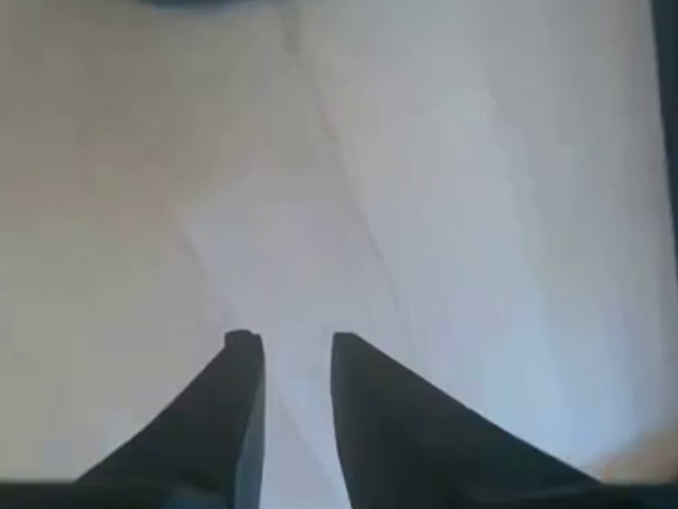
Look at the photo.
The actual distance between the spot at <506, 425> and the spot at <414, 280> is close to 3.6 inches.
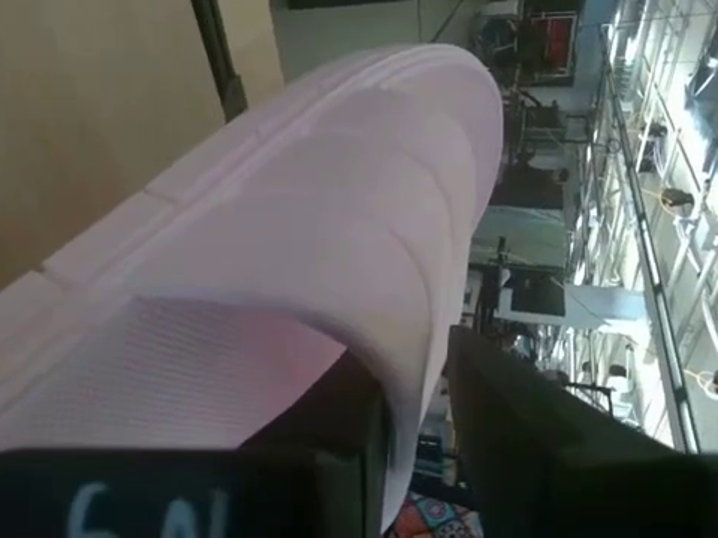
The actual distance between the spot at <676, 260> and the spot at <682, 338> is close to 26.7 inches.
